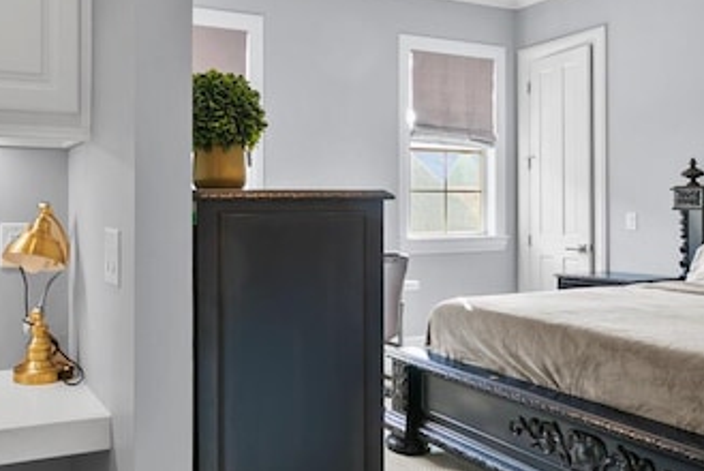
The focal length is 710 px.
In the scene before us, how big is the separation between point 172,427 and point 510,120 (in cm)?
514

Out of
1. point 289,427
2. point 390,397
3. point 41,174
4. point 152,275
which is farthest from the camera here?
point 390,397

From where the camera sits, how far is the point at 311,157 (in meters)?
5.11

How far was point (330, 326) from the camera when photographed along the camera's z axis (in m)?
1.69

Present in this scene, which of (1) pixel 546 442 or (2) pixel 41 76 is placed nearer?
(2) pixel 41 76

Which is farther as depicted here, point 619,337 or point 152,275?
point 619,337

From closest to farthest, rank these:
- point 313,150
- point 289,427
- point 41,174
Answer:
1. point 289,427
2. point 41,174
3. point 313,150

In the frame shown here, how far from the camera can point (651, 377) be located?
2547mm

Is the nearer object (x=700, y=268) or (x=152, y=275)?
(x=152, y=275)

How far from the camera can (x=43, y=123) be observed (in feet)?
5.29

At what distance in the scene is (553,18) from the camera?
5831mm

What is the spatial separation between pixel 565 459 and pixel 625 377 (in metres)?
0.41

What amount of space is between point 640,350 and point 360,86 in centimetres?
324

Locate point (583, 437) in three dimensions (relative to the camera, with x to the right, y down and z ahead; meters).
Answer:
(0.82, 0.73, 2.72)

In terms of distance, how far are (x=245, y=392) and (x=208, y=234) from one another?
14.3 inches

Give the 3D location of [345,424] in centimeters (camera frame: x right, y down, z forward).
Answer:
(-2, 45, 173)

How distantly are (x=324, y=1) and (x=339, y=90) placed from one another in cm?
65

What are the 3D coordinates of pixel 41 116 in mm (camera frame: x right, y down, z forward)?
(-739, -283, 1609)

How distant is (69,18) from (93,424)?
3.13 ft

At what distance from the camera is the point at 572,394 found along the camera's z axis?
9.25 feet

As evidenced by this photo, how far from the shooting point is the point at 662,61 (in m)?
5.04

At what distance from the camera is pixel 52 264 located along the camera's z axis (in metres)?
1.74

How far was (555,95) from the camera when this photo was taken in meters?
5.78
